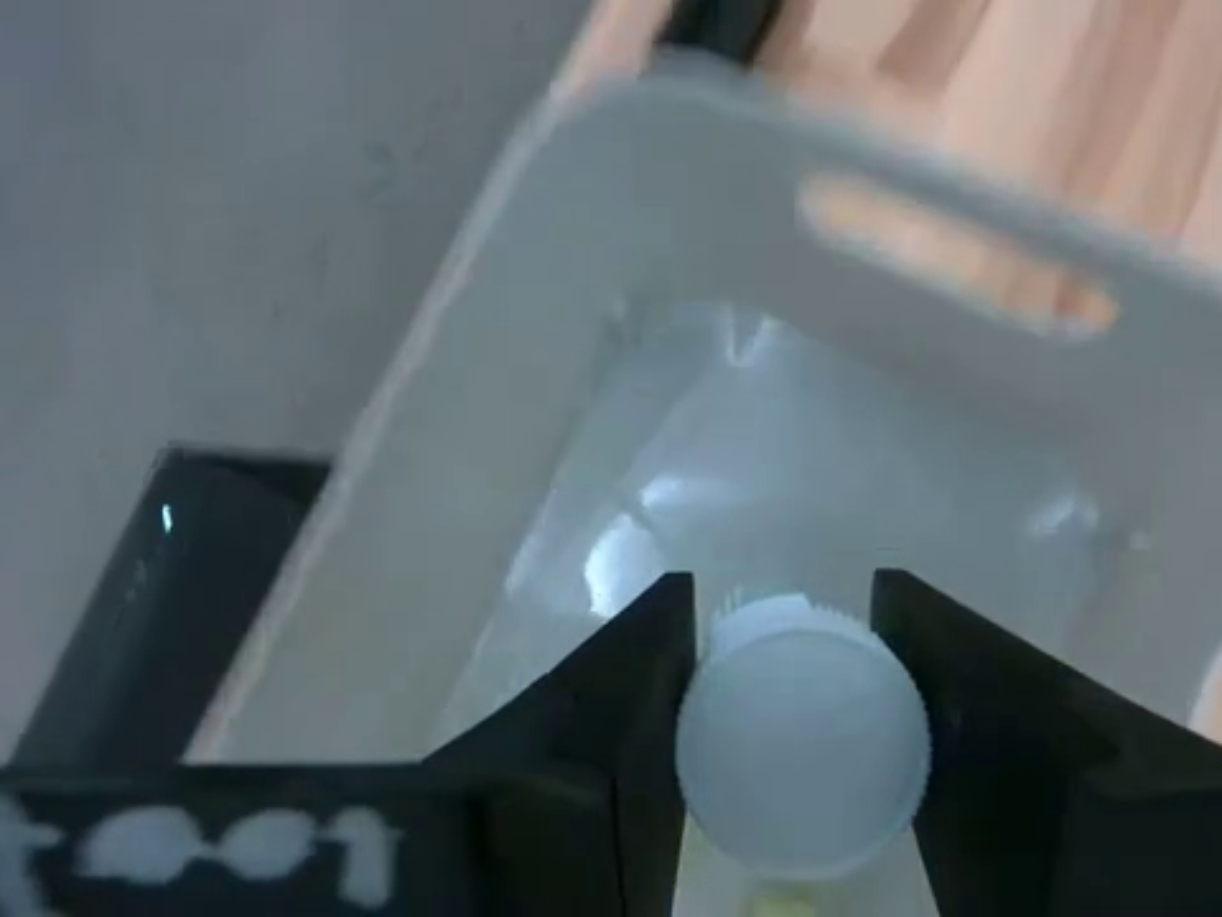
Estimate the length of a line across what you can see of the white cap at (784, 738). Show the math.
Actual size ~ 2.5 cm
Edges: (683, 702), (922, 789)
Size in pixels = sqrt((922 - 683)**2 + (789 - 702)**2) = 254 px
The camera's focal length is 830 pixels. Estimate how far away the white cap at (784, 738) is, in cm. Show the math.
Distance = focal length * actual size / size in pixels = 830 * 2.5 / 254 = 8.2 cm
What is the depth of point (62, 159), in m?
1.108
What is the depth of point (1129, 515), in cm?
17.7
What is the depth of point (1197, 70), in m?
0.213
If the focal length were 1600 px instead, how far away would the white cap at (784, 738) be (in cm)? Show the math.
Distance = focal length * actual size / size in pixels = 1600 * 2.5 / 254 = 15.7 cm
